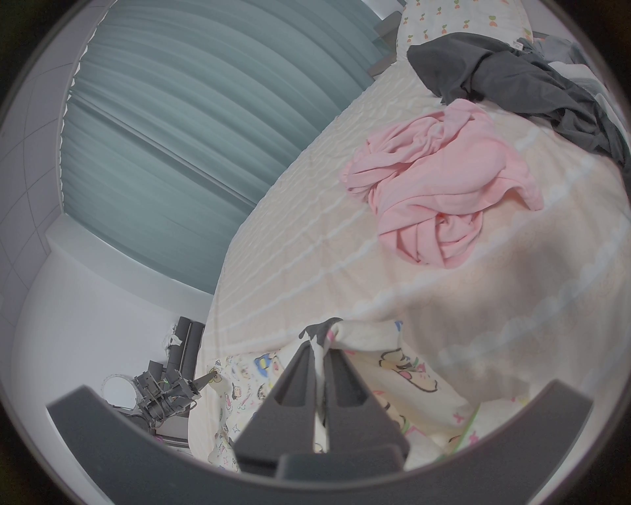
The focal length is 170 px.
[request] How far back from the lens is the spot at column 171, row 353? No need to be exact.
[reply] Approximately 142 centimetres.
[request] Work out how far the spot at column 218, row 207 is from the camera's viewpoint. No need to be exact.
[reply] Depth: 131 centimetres.
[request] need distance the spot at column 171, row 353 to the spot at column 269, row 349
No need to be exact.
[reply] I get 217 centimetres.
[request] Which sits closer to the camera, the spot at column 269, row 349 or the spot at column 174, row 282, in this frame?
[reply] The spot at column 269, row 349, it seems.
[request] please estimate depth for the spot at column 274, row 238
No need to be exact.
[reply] About 55 centimetres.
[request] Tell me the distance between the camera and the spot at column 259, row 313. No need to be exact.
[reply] The depth is 39 centimetres.
